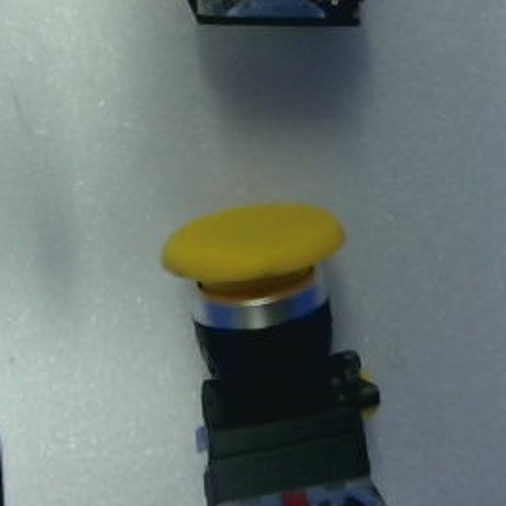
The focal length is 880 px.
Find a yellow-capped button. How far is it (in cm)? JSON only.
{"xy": [248, 244], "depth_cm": 18.6}
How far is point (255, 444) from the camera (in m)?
0.18
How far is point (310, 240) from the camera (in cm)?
19.0
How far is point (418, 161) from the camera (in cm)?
20.6
